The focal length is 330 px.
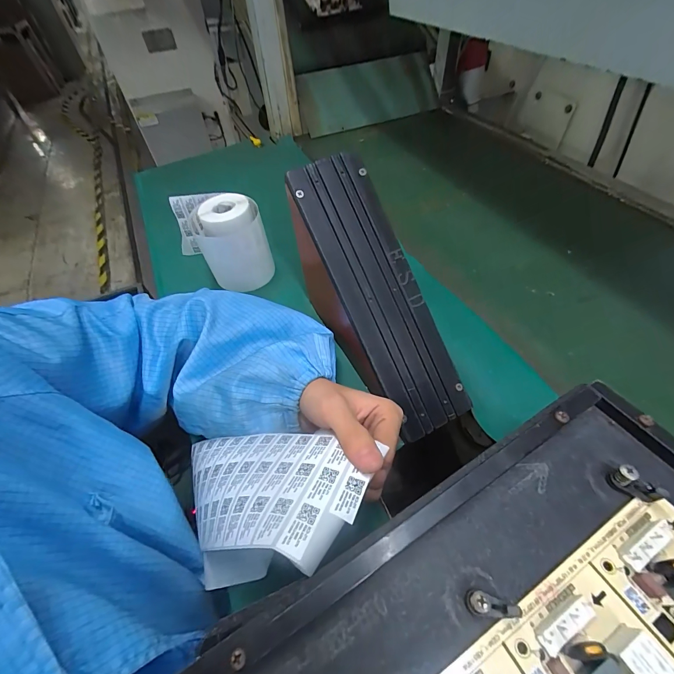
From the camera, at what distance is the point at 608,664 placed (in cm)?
12.9

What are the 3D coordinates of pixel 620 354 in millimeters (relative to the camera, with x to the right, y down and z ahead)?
(319, 20, 370)

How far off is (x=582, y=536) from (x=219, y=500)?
0.220 metres

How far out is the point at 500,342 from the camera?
14.81 inches

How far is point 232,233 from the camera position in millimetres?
400

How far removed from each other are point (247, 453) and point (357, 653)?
15.0cm

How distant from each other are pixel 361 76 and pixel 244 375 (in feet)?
2.541

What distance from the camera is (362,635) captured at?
14.9 cm

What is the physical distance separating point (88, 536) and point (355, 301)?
26.0 centimetres

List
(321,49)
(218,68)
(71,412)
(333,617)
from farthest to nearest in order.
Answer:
(218,68) > (321,49) > (71,412) > (333,617)

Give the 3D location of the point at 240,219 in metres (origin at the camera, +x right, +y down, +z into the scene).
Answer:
(-0.118, -0.144, 0.402)

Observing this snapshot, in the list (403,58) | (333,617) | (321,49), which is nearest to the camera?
(333,617)

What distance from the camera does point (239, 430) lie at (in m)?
0.289

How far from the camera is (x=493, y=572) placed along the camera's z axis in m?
0.158

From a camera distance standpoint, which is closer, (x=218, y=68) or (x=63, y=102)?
(x=218, y=68)

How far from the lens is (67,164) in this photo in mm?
2029

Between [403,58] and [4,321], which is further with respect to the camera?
[403,58]

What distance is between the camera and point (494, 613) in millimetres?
146

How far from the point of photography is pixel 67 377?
0.265m

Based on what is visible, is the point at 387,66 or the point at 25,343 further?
the point at 387,66

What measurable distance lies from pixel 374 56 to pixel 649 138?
725 millimetres

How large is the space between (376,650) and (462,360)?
285 millimetres

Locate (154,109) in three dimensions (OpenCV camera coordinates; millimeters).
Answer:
(-689, -859, 1238)
